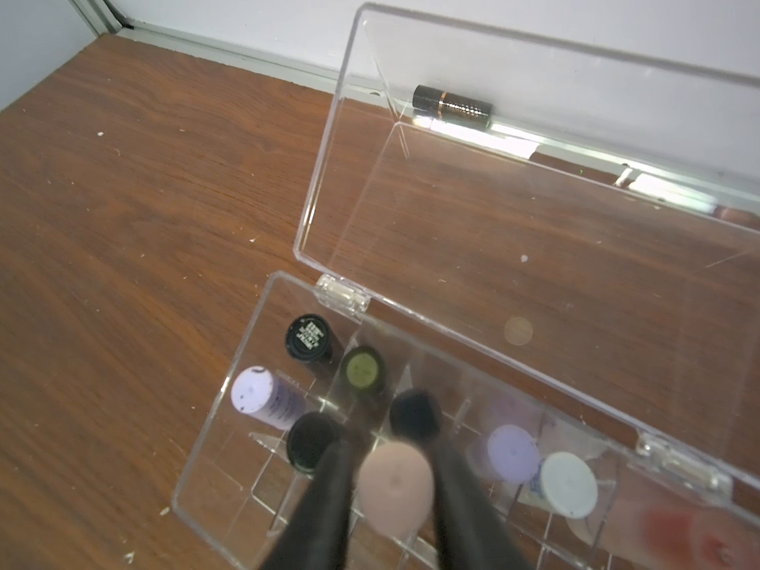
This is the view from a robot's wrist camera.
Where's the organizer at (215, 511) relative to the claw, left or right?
Left.

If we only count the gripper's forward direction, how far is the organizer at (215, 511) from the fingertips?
51 millimetres.

